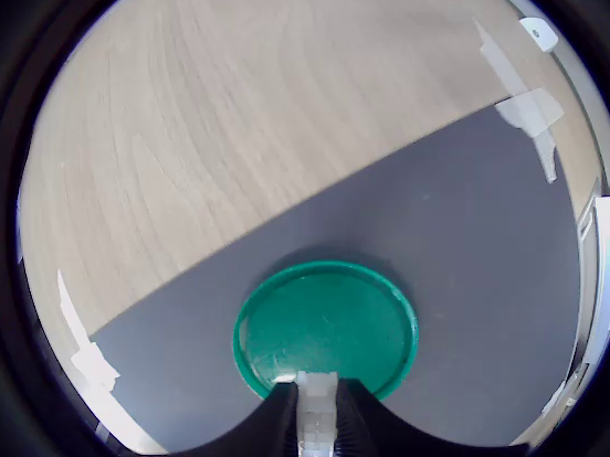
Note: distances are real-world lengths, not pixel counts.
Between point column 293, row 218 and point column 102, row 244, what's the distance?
0.112 meters.
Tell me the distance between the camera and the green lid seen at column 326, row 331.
0.136 meters.
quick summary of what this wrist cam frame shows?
A round green dish or lid sits on a dark grey sheet taped to a pale wood-grain surface, with part of the gripper at the bottom edge.
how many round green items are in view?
just one
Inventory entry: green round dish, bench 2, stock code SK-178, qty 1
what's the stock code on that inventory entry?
SK-178
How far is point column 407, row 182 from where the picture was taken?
0.136 meters.
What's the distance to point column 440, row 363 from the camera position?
0.142 meters.
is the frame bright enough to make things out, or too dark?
bright enough, only the edges are dark
